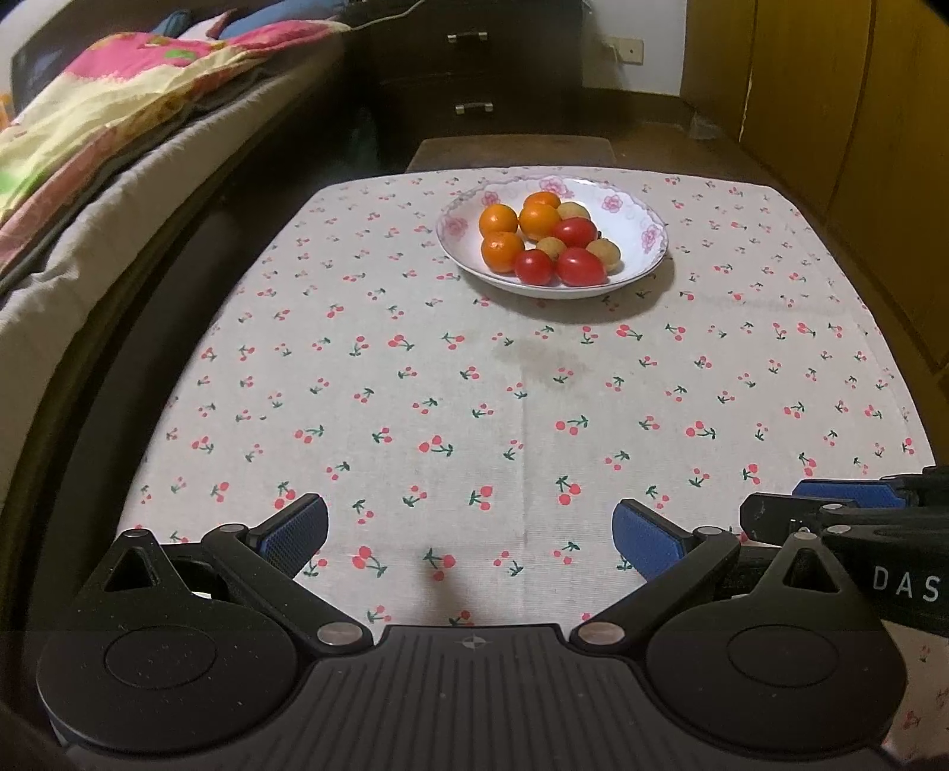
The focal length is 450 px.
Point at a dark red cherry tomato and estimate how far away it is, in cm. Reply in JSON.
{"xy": [532, 266], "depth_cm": 31.1}
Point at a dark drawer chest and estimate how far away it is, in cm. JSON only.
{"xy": [456, 68], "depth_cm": 86.8}
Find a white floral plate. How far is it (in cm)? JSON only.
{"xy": [624, 220], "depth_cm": 36.2}
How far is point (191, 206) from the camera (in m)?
0.36
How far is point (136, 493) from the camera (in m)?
0.24
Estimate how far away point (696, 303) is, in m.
0.31
